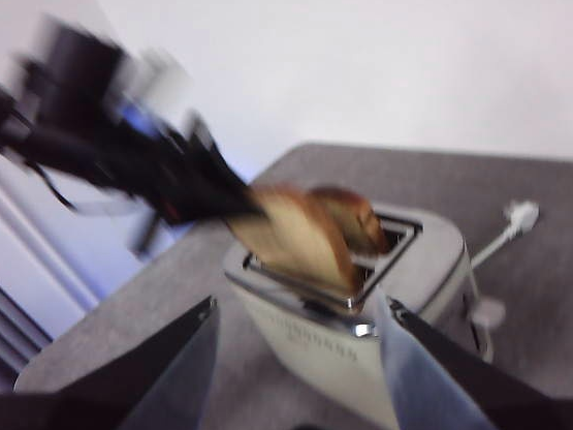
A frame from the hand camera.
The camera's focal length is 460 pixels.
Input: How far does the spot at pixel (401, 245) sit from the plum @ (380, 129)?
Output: I can't answer that: there isn't a plum in the photo.
Input: delta depth the spot at pixel (38, 341) vs the toaster @ (364, 311)?
Output: 103.5 centimetres
